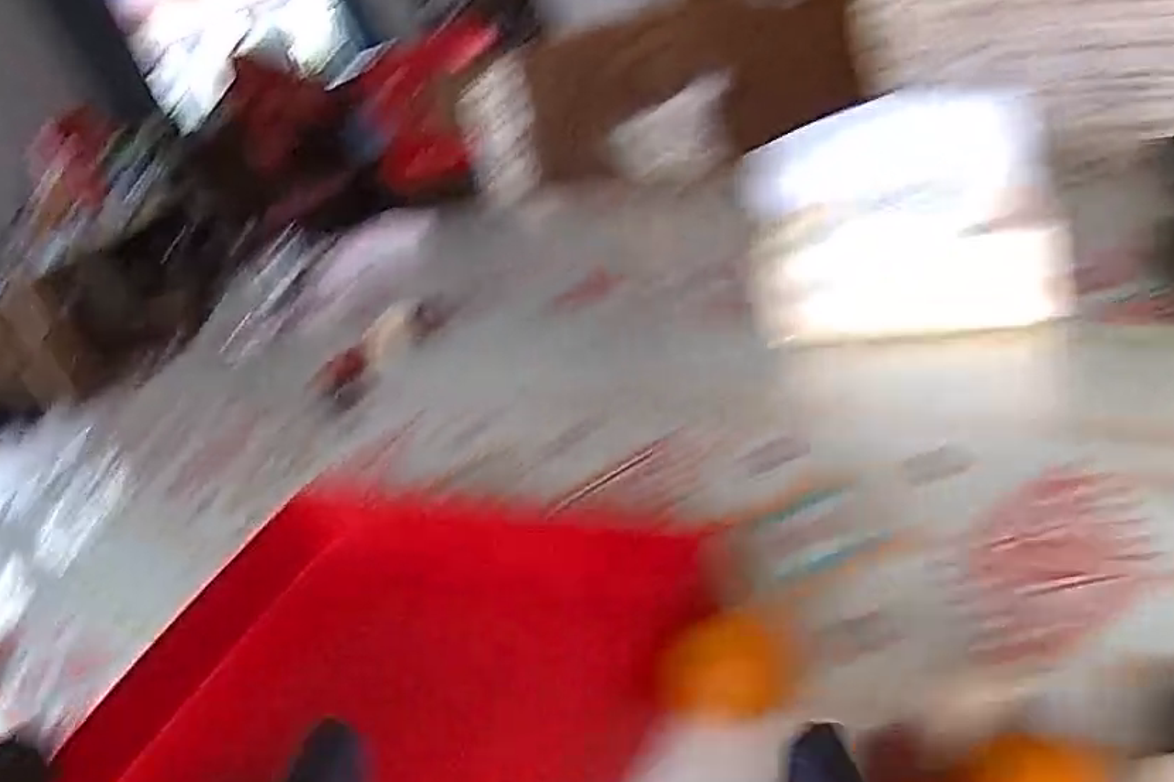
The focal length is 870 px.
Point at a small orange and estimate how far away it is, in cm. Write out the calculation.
Location: (729, 666)
Edge pixels: (725, 613), (725, 719)
Apparent span = 719 - 613 = 106 px
Physical span ≈ 3.2 cm
Distance from the camera = focal length · physical span / apparent span = 870 · 3.2 / 106 = 26.3 cm
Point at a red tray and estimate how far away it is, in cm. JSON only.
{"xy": [485, 646], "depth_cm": 33.0}
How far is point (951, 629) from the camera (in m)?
0.257
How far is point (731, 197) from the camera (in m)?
0.633
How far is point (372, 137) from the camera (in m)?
3.589
